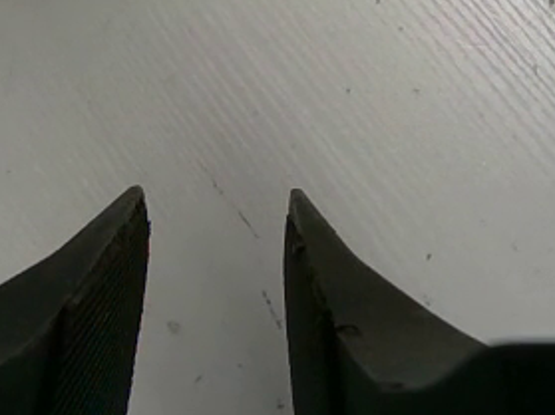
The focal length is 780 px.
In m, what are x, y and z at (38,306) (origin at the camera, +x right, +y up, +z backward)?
(-0.028, -0.011, -0.090)

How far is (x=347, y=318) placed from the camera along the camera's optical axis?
8.9cm

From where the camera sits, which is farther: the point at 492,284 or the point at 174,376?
the point at 174,376

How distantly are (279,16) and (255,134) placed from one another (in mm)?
45

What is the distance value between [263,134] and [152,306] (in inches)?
3.26

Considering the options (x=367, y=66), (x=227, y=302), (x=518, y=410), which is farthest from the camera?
(x=227, y=302)

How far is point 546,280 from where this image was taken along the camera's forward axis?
11.35 inches

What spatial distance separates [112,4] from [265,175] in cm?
9.0

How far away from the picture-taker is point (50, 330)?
8.2 cm

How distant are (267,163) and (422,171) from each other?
58 mm

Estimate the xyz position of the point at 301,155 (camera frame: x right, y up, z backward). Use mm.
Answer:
(9, 20, -295)

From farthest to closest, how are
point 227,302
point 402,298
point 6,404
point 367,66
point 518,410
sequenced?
point 227,302, point 367,66, point 402,298, point 6,404, point 518,410

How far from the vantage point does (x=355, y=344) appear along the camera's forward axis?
3.13 inches

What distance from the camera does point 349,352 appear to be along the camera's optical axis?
0.254 ft

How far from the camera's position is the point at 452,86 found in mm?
282

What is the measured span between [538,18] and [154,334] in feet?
0.62

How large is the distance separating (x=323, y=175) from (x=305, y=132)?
1.8 cm

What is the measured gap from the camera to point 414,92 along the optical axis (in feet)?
0.94

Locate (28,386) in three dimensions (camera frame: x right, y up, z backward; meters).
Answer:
(-0.022, -0.016, -0.070)

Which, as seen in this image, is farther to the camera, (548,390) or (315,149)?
(315,149)

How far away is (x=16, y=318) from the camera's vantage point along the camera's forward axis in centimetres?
8.6

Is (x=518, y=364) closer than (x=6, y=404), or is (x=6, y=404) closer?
(x=518, y=364)

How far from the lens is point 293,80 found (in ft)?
0.96
